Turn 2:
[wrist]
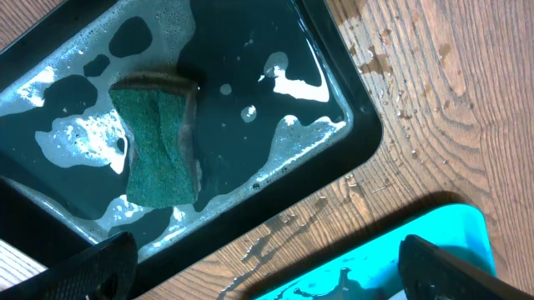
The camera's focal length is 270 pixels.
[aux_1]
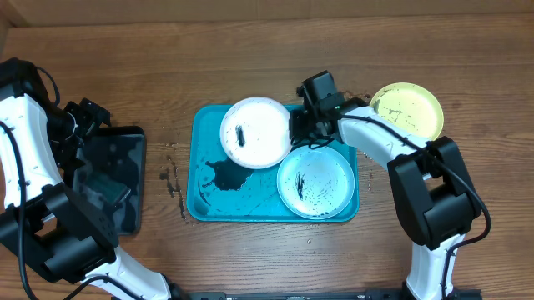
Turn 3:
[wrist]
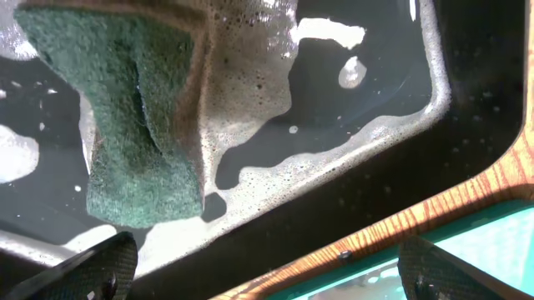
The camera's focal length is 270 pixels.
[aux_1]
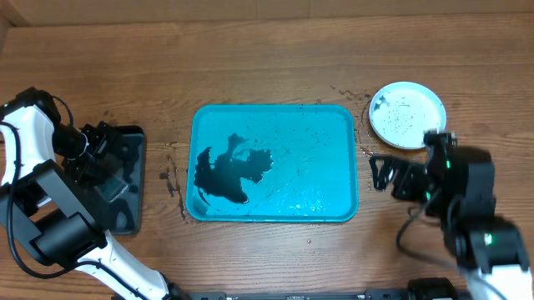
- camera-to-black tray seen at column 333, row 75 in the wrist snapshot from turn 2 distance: 203 mm
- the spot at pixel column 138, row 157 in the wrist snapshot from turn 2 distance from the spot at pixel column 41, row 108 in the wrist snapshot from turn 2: 78 mm
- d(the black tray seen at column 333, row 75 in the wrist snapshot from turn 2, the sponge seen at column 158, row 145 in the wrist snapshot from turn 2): 137 mm
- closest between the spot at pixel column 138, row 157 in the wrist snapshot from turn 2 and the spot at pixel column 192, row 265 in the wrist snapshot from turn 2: The spot at pixel column 138, row 157 in the wrist snapshot from turn 2
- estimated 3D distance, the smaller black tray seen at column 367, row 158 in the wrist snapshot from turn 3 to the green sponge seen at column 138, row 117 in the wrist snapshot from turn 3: 120 mm
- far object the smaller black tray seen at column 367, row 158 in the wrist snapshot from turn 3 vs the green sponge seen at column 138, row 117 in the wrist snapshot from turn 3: The smaller black tray
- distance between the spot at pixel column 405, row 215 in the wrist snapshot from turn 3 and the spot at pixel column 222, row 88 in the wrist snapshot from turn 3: 178 mm
